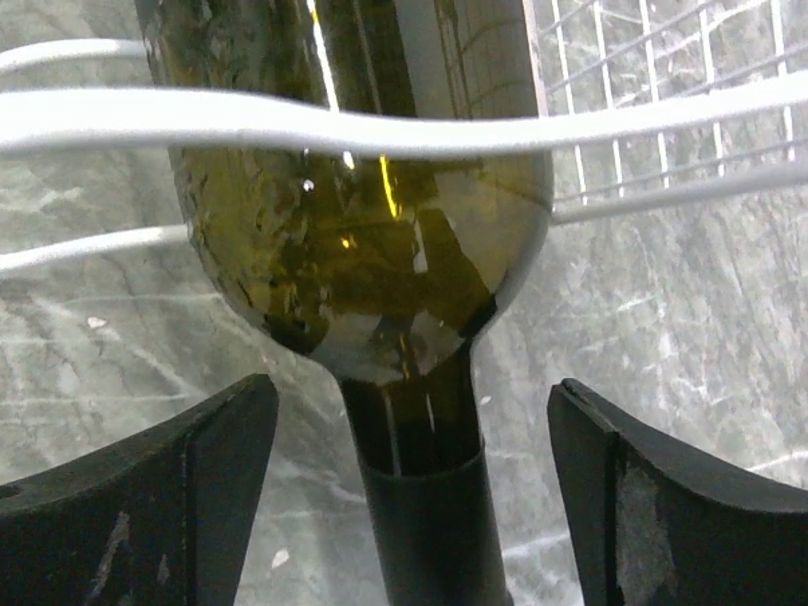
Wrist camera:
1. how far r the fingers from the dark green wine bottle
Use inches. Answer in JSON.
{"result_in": 2.6}
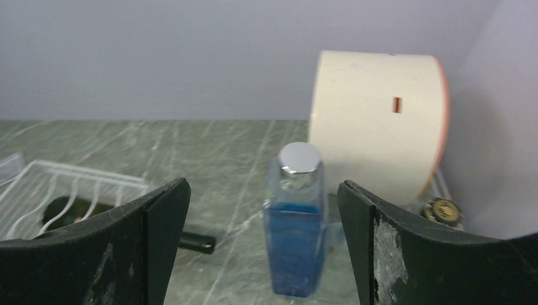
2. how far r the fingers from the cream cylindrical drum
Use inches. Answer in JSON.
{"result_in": 10.1}
